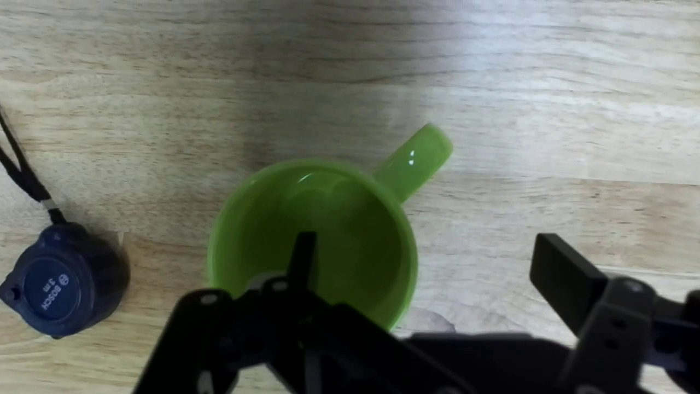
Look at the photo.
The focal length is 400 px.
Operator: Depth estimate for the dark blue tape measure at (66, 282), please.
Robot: 239 millimeters.
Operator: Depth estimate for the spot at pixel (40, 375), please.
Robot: 286 millimeters.
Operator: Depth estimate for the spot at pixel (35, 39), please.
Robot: 259 millimeters.
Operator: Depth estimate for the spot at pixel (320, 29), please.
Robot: 244 millimeters.
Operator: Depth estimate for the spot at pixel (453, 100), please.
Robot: 241 millimeters.
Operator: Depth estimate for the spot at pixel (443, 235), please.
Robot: 251 millimeters.
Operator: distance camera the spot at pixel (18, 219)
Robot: 274 millimeters.
